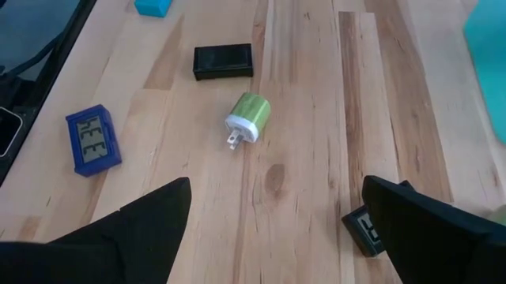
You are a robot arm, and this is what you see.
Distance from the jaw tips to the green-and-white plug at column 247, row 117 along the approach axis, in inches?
4.7 inches.

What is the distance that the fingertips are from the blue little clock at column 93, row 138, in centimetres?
21.0 centimetres.

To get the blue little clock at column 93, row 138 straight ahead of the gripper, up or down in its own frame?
Down.

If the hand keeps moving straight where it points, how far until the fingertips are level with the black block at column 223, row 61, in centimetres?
18.4 centimetres.

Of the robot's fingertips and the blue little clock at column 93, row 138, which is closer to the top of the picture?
The blue little clock at column 93, row 138.

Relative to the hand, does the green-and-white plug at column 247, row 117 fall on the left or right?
Left.

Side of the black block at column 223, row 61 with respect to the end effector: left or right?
Left.

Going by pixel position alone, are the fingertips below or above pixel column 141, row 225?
Above.

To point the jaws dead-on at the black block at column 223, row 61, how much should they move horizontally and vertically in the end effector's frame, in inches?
1.9 inches to the left / 1.6 inches up.

